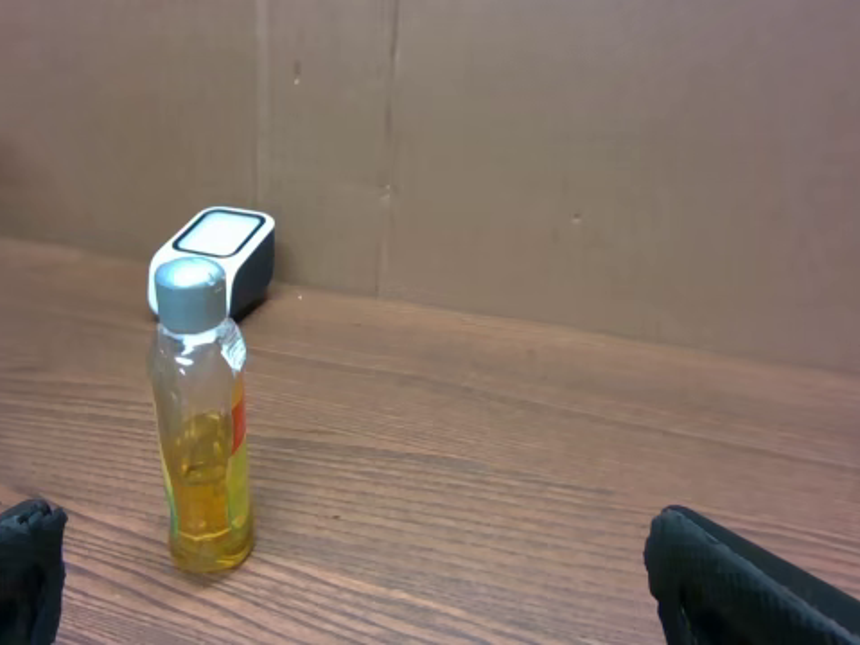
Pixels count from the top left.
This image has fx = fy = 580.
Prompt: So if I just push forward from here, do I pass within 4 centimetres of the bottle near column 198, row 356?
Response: nope

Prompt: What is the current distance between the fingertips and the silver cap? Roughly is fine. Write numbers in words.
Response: eighteen centimetres

